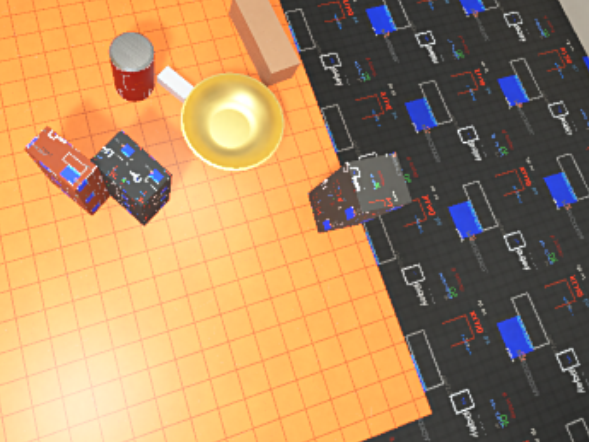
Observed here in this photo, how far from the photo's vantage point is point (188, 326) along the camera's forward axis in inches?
30.68

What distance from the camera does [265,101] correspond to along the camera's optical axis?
0.844 meters

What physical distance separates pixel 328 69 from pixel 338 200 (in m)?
1.157

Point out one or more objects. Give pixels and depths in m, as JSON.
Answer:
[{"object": "block", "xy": [263, 36], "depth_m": 0.828}, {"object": "box", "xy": [69, 169], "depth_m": 0.599}, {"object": "bowl", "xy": [233, 122], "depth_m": 0.846}]

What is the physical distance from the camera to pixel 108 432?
28.70 inches

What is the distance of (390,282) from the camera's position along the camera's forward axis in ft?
5.584

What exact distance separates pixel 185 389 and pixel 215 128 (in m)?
0.402

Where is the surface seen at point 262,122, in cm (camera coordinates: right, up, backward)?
(-5.4, 16.7, -85.2)

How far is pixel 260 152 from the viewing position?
0.833m

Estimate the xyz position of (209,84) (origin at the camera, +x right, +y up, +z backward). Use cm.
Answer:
(-13.9, 22.5, -81.7)

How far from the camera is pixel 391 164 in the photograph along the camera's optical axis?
2.285 ft

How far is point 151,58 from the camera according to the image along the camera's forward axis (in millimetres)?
708

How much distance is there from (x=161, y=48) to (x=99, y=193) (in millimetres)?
294

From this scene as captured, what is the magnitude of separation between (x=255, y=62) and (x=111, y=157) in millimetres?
348

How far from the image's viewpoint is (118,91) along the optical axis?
786 mm
